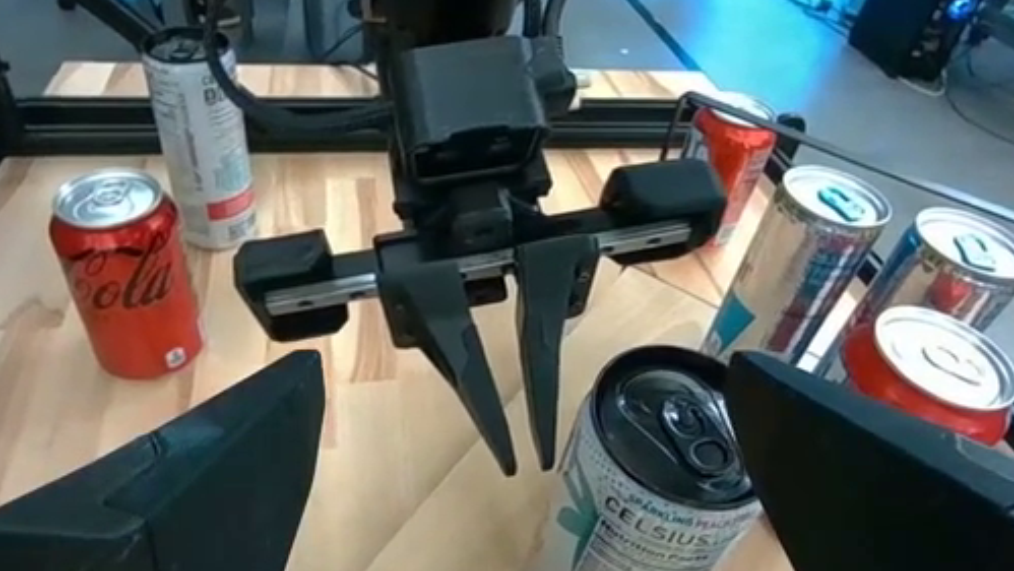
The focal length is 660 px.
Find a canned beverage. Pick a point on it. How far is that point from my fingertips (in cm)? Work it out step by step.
Where the fingertips would meet: at (543, 385), depth: about 10.9 cm
Canned beverage: at (196, 116), depth: about 43.5 cm
Forward = object depth - fingertip depth = 43.5 - 10.9 = 32.6 cm
Right of the fingertips: about -19.8 cm
Down from the fingertips: about -12.2 cm
Straight-line distance = sqrt(forward^2 + right^2 + down^2) = sqrt(32.6^2 + (-19.8)^2 + (-12.2)^2) = 40.0 cm
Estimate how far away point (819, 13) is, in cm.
354.7
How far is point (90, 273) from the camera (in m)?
0.348
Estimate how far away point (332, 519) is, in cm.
35.8
